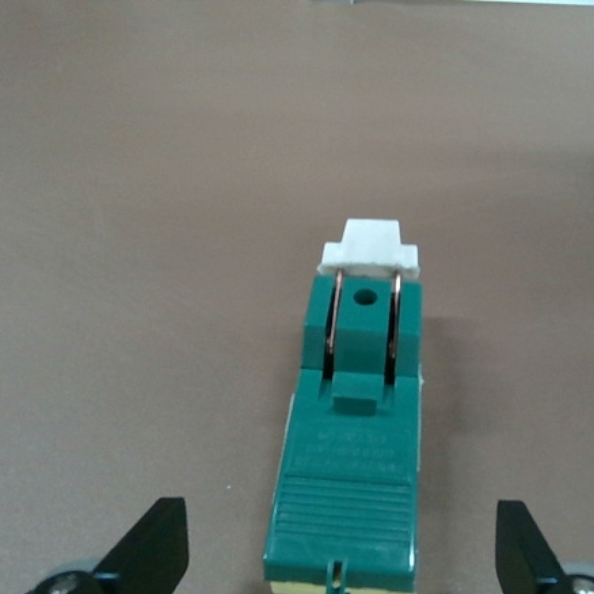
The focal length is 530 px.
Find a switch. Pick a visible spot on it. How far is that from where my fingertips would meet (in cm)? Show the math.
Where the fingertips would meet: at (341, 530), depth ≈ 16.4 cm
Switch: at (350, 463), depth ≈ 16.4 cm
Ahead = object depth - fingertip depth = 16.4 - 16.4 = 0.0 cm
Right of the fingertips ≈ 0.3 cm
Down from the fingertips ≈ -2.1 cm
Total distance = sqrt(ahead^2 + right^2 + down^2) = sqrt(0.0^2 + 0.3^2 + (-2.1)^2) = 2.1 cm
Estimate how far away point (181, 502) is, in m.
0.146
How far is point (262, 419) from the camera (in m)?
0.209
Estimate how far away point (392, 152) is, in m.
0.359
